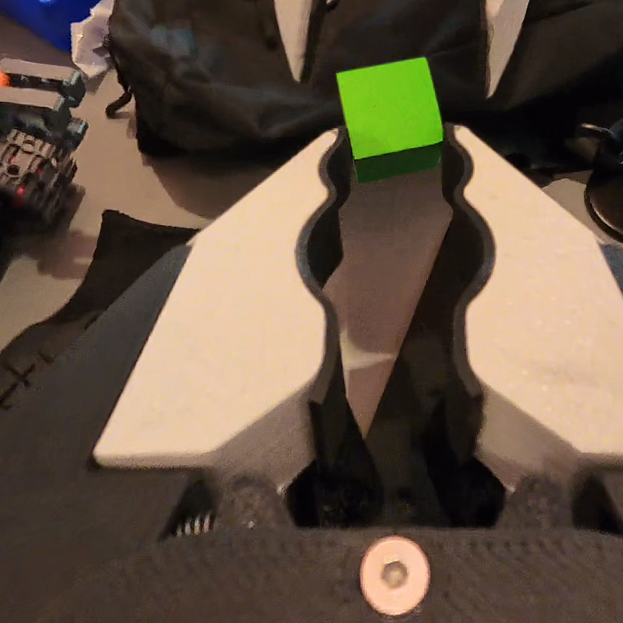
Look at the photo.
Q1. Q: distance between point (253, 219) and point (27, 117) (meters)? Roughly is fine. Number only.
A1. 0.19

Q2. Point (47, 390) is less than 0.059 metres from camera, true? Yes or no?
A2. no

Q3. Can you estimate how far point (74, 80) is from point (602, 153) (meters)? Roughly is fine. Number only.
A3. 0.28

Q4. What is the depth value of point (74, 80) (meters)? Roughly is fine. Number only.
A4. 0.23

